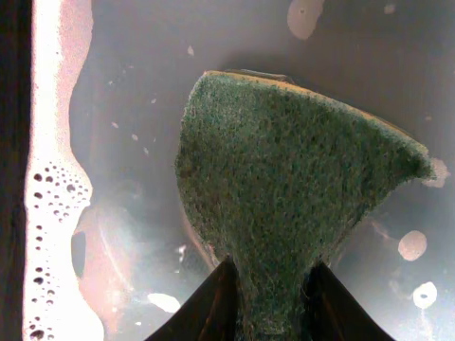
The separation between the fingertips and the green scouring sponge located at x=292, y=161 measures 4.1 centimetres.
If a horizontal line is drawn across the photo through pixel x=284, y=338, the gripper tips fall above it.
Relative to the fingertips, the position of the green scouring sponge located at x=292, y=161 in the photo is higher.
